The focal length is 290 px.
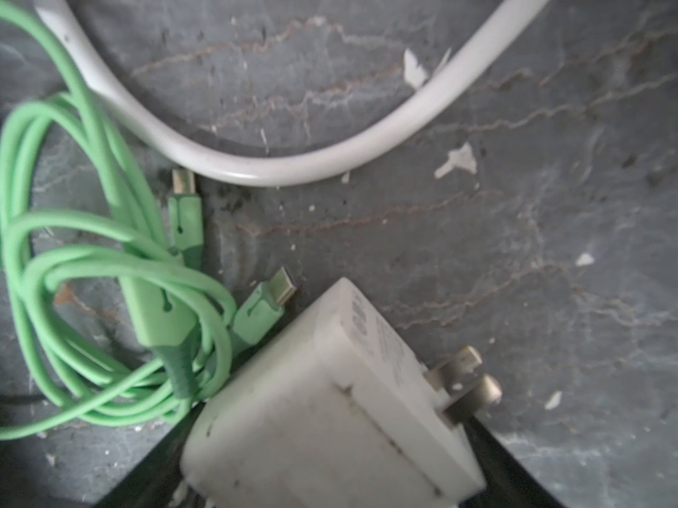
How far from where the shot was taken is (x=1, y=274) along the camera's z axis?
9.4 centimetres

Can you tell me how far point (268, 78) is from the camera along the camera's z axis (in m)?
0.075

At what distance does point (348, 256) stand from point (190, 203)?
0.154 feet

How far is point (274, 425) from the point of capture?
6.2cm

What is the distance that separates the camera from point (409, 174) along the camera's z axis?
8.0 centimetres

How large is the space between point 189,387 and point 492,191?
0.100 metres

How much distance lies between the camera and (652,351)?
0.089 m

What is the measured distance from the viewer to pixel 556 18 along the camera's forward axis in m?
0.069

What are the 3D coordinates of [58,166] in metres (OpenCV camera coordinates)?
(-0.084, -0.025, 0.084)

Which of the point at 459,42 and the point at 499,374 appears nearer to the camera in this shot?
the point at 459,42

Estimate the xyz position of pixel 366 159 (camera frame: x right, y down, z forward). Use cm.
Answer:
(0.7, -2.4, 7.8)

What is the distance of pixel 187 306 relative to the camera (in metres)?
0.075

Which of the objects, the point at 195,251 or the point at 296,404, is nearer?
the point at 296,404

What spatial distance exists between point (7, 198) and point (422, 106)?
123 mm

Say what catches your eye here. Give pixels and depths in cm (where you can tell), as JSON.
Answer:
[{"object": "coiled green cable", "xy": [76, 264]}, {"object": "white two-pronged charger plug", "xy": [317, 396], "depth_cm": 6.0}]

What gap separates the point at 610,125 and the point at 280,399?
4.05 inches

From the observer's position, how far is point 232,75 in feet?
0.248
